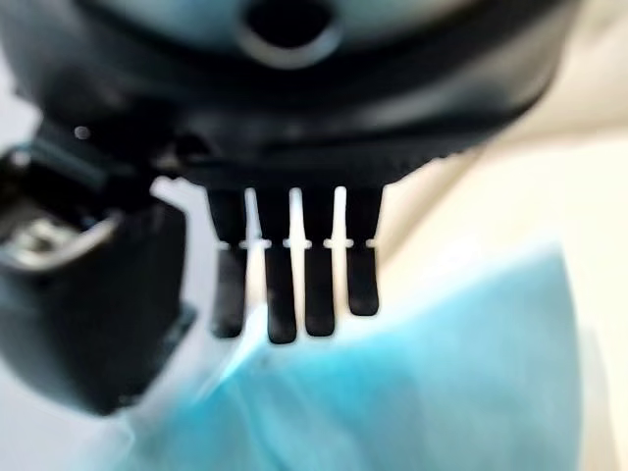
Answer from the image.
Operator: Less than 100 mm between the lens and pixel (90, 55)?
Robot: yes
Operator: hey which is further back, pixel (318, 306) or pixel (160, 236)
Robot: pixel (318, 306)
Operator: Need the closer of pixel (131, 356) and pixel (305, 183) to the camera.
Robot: pixel (305, 183)
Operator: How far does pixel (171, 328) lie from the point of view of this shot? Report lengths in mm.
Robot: ~119 mm
